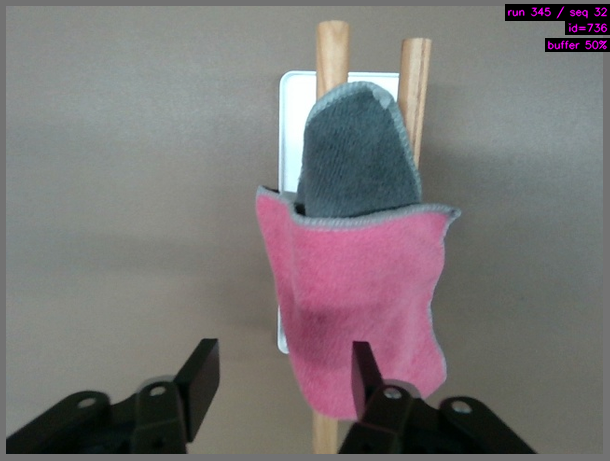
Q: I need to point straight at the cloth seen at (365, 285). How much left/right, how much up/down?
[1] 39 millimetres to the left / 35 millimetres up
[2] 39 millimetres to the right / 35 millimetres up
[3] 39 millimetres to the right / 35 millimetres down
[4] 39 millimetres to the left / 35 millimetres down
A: [2] 39 millimetres to the right / 35 millimetres up
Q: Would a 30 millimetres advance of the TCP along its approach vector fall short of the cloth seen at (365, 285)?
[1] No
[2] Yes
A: [1] No
